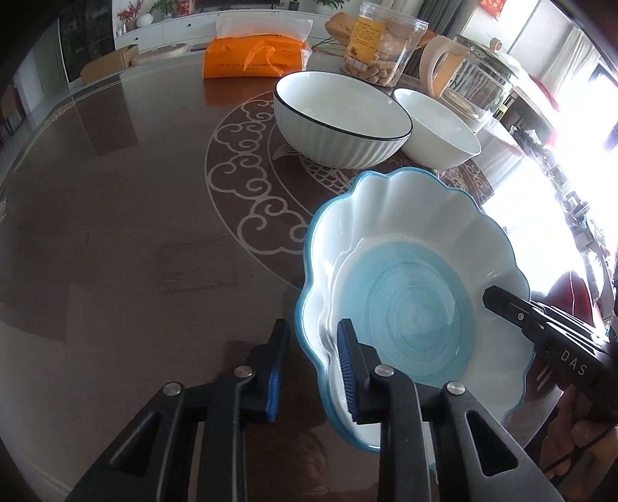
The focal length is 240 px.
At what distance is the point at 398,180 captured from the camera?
5.32 inches

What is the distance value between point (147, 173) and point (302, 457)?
0.24 metres

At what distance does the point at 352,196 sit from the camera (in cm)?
11.8

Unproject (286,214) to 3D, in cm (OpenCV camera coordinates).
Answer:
(-1.9, -3.6, 16.5)

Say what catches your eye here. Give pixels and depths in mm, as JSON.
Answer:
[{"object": "wavy blue-and-white china bowl", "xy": [410, 294], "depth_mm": 150}]

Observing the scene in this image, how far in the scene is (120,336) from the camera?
0.11 m

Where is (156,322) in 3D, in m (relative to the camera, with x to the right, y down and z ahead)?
(-0.094, 0.034, 0.118)

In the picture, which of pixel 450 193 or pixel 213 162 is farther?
pixel 213 162

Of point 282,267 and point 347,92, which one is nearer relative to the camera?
point 282,267

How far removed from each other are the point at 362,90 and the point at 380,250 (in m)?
0.16

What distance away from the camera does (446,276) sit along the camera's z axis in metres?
0.16

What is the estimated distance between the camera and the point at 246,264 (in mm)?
145

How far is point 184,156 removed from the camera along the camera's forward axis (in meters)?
0.17

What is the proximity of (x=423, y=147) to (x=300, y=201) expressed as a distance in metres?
0.13

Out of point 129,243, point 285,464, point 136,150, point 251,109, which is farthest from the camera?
point 251,109

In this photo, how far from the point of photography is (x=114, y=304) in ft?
0.37

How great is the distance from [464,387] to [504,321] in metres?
0.12

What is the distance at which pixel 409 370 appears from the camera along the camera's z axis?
13.0 cm
